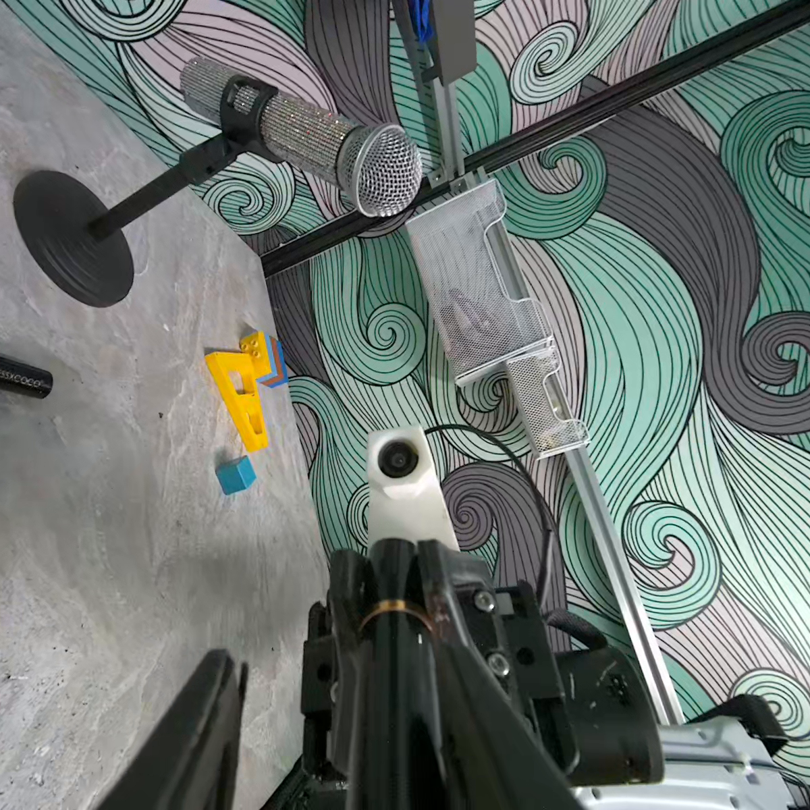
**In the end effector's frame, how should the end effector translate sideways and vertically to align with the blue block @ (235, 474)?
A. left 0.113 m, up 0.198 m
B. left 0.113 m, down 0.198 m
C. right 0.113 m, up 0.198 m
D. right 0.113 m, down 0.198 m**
B.

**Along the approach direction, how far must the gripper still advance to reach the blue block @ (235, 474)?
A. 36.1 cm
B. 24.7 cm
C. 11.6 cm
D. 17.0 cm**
A.

